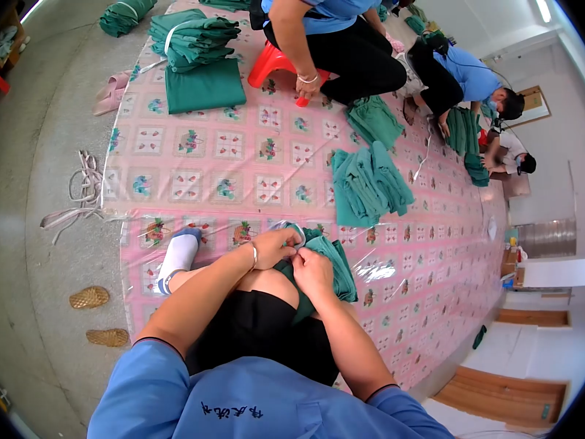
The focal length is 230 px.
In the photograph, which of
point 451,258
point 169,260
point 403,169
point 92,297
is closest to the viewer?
point 169,260

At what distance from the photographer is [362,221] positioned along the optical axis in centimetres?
94.4

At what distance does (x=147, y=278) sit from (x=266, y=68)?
2.829 ft

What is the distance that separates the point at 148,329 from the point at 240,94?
0.795 meters

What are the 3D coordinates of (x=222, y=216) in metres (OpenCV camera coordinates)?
(-0.227, -0.009, 0.709)

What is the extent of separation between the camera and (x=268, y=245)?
16.14 inches

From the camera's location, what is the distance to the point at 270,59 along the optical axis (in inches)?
26.77

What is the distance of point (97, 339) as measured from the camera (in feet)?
2.030

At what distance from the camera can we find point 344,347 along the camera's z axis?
0.345 meters

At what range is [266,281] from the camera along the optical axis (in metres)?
0.389

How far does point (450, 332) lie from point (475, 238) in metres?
0.995

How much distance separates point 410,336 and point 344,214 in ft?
3.146

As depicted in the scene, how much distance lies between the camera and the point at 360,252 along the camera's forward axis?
966mm

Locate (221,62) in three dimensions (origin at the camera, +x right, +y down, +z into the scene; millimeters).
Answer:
(-273, -617, 694)

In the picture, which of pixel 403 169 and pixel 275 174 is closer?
pixel 275 174

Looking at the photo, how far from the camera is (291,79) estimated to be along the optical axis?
2.907 ft

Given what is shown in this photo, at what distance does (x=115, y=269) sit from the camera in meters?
0.736

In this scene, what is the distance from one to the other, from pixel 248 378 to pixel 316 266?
0.796 feet

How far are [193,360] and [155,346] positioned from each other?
0.138 m

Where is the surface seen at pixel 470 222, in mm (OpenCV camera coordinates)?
(1753, 47, 1701)

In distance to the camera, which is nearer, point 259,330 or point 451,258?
point 259,330

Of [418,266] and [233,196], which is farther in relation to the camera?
[418,266]

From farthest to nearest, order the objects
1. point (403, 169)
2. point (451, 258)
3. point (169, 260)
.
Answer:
point (451, 258)
point (403, 169)
point (169, 260)
